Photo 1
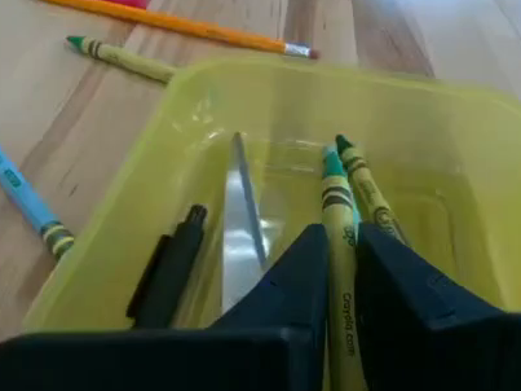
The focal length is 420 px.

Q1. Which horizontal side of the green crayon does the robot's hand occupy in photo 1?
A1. Left

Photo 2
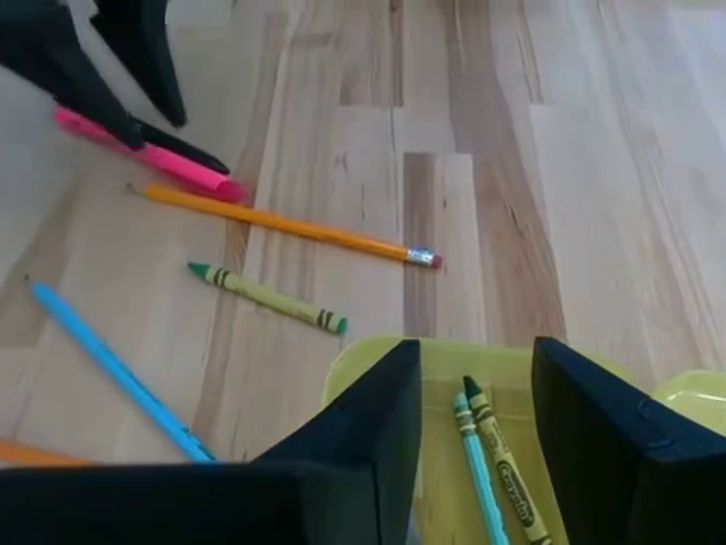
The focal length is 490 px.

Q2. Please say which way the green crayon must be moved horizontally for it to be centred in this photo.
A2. Right

